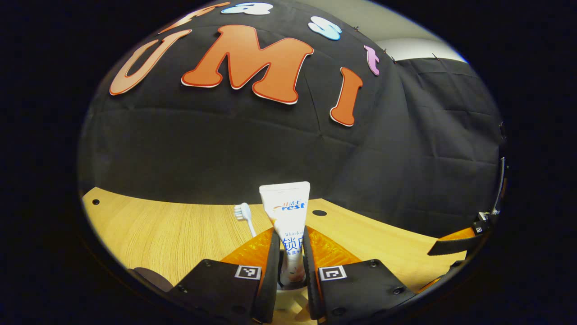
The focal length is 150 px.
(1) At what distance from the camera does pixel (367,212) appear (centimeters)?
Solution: 74.2 centimeters
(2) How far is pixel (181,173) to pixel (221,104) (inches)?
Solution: 10.3 inches
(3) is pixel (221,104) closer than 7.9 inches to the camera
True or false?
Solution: False
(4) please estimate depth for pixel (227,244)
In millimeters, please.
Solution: 256 millimeters
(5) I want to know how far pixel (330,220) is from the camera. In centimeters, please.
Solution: 47.1 centimeters
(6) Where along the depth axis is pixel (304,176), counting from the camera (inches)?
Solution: 21.9 inches
